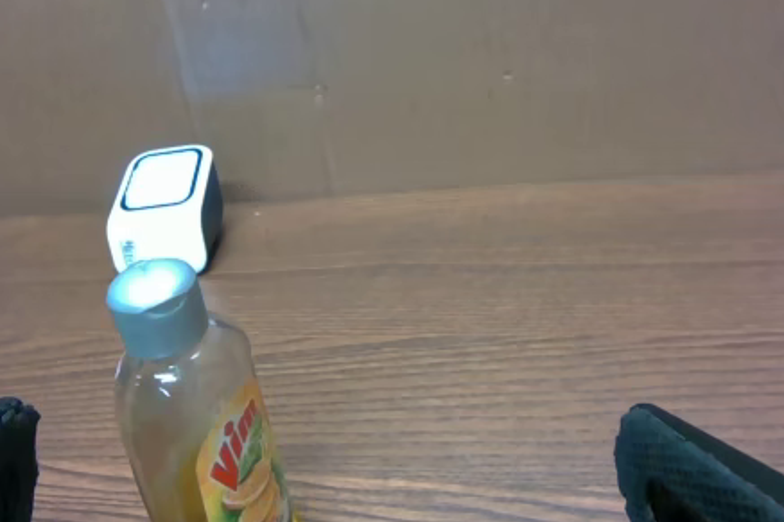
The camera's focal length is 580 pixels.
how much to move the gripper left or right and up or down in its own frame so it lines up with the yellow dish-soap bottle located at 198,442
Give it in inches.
Left 2 inches, down 4 inches.

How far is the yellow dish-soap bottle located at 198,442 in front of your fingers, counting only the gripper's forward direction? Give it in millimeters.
Roughly 88 millimeters.

